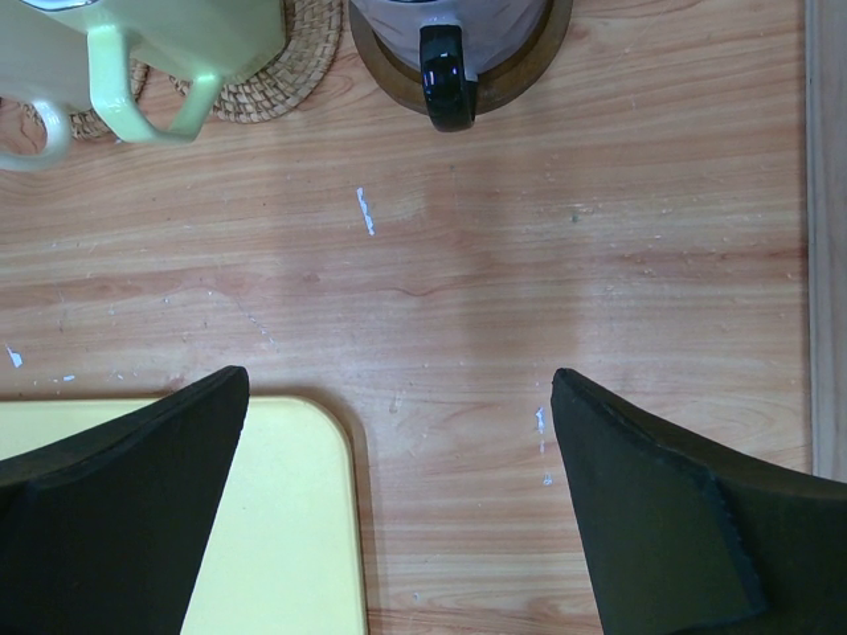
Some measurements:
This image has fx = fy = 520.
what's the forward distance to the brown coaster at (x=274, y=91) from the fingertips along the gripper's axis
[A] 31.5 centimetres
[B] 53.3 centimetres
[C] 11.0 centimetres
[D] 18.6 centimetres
[D] 18.6 centimetres

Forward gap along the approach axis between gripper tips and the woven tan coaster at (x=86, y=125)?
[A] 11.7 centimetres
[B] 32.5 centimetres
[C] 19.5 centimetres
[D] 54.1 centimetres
[C] 19.5 centimetres

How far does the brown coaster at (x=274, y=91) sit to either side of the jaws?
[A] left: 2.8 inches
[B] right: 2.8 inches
[A] left: 2.8 inches

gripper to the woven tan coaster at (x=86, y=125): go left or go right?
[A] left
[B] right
[A] left

